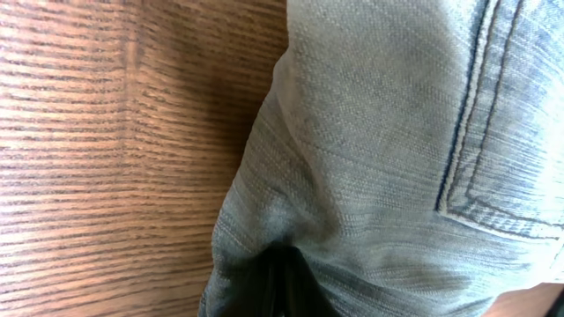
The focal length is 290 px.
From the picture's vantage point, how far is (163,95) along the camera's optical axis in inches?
2.79

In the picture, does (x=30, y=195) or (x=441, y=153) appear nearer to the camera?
(x=30, y=195)

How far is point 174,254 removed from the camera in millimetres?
89

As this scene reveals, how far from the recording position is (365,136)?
10.3cm

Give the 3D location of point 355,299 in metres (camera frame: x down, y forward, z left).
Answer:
(0.062, 0.126, -0.032)

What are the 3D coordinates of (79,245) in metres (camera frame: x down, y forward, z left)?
(0.023, 0.075, 0.054)

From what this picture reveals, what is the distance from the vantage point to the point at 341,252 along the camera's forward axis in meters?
0.111

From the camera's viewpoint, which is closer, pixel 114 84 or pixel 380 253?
pixel 114 84

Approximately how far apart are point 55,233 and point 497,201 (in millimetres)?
182

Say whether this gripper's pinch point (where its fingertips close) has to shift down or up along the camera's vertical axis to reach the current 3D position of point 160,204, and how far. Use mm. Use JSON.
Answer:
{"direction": "up", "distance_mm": 21}

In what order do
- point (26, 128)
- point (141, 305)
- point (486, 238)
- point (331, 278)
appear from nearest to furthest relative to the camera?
point (26, 128), point (141, 305), point (331, 278), point (486, 238)

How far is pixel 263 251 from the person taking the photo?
87 millimetres

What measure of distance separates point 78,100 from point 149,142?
17 mm

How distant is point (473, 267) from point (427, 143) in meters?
0.086

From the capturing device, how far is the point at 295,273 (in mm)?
73

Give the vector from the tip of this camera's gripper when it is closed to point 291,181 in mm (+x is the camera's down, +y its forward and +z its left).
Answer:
(-26, 2, -4)

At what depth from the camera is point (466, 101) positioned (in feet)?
0.387

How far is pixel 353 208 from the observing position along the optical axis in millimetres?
105

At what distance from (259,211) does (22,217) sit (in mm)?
61

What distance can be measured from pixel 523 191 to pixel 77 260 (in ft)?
0.646

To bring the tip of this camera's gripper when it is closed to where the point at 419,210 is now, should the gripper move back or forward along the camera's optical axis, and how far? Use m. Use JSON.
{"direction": "forward", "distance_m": 0.029}

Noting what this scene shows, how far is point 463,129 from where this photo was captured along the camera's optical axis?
12.3cm

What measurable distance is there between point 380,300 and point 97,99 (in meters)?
0.139

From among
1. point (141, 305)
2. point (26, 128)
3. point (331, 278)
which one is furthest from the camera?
point (331, 278)

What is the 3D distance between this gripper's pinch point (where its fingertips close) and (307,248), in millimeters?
15

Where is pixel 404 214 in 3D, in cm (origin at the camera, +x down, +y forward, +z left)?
(2.3, 12.1, -5.2)
